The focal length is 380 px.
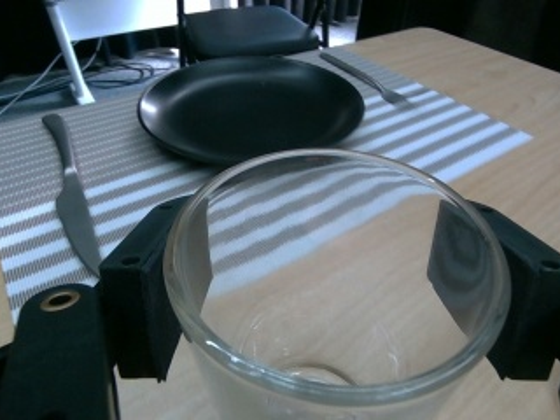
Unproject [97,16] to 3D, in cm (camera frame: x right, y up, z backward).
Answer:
(-76.3, 80.7, -158.6)

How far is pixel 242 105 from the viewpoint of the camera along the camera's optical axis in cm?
39.0

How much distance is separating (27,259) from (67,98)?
1.760 meters

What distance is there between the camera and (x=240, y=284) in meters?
0.119

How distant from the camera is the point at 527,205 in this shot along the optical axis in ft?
0.979

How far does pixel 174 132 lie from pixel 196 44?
0.798 m

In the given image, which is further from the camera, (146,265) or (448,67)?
(448,67)

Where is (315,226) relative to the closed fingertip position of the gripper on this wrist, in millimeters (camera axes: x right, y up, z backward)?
(0, 2, -10)

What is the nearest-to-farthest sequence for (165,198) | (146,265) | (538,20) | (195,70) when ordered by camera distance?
(146,265) → (165,198) → (195,70) → (538,20)

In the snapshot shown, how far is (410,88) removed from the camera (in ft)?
1.480

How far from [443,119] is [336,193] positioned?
13.20 inches

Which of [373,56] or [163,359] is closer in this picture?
[163,359]

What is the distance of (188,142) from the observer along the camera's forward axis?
1.093ft

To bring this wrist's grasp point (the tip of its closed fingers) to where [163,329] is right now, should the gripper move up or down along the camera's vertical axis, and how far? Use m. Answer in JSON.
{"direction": "down", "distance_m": 0.017}

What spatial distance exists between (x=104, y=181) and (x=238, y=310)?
23.5 cm

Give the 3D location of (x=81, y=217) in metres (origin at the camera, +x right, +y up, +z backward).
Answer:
(-0.143, -0.006, -0.275)

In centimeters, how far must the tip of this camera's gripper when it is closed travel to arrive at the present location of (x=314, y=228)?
1.0

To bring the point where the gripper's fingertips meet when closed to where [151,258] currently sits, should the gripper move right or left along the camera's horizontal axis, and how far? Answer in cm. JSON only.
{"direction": "left", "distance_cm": 3.6}

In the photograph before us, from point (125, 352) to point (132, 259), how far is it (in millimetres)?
19

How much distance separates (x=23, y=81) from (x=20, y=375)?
7.362 ft

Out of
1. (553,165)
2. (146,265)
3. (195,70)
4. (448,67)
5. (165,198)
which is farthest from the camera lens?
(448,67)

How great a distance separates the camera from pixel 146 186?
1.008 feet

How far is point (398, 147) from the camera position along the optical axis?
0.355 m

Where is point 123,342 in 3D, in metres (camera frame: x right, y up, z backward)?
(-0.031, -0.026, -0.074)

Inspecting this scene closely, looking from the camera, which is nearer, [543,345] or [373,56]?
[543,345]

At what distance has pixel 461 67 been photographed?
1.663 ft

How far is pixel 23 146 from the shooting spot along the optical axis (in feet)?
1.137
